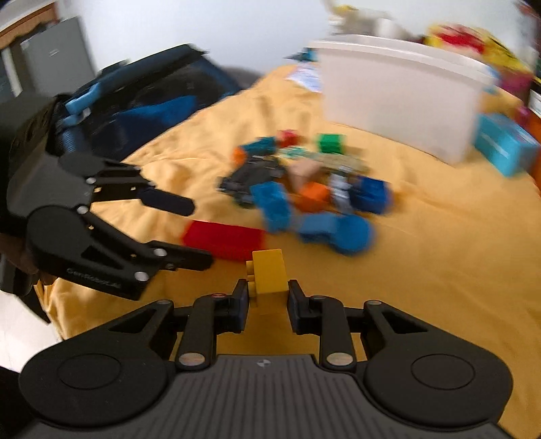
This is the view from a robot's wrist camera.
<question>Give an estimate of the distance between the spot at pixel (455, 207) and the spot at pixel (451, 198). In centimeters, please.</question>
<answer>1.6 cm</answer>
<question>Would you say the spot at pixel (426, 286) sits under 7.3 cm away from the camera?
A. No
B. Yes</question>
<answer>A</answer>
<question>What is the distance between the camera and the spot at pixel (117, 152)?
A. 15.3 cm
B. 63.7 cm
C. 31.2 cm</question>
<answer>B</answer>
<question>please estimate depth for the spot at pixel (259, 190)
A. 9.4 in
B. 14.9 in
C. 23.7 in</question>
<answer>A</answer>
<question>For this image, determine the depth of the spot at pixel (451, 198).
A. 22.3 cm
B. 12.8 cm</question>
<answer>A</answer>
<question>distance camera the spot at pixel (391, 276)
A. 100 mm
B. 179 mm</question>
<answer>B</answer>
